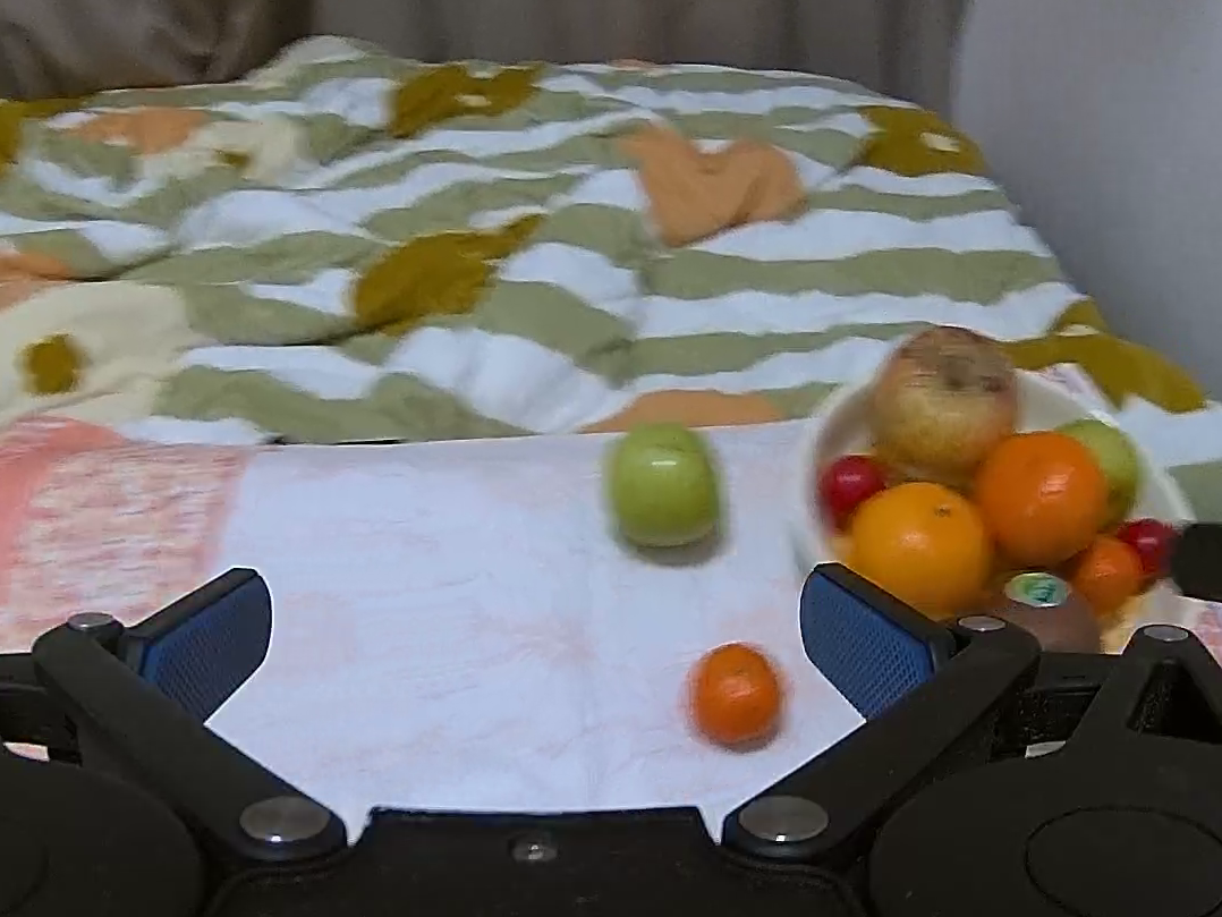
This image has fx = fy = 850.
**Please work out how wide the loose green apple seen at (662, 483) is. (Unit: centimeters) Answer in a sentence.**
To fit around the loose green apple seen at (662, 483), the fingers should spread 4.9 cm.

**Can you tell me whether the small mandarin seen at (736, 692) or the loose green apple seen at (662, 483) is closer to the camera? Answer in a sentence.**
Of the small mandarin seen at (736, 692) and the loose green apple seen at (662, 483), the camera is closer to the small mandarin.

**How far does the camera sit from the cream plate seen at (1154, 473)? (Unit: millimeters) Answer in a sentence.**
The camera is separated from the cream plate seen at (1154, 473) by 329 mm.

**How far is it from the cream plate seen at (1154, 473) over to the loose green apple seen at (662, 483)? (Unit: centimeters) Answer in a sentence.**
The vector from the cream plate seen at (1154, 473) to the loose green apple seen at (662, 483) has a length of 24.9 cm.

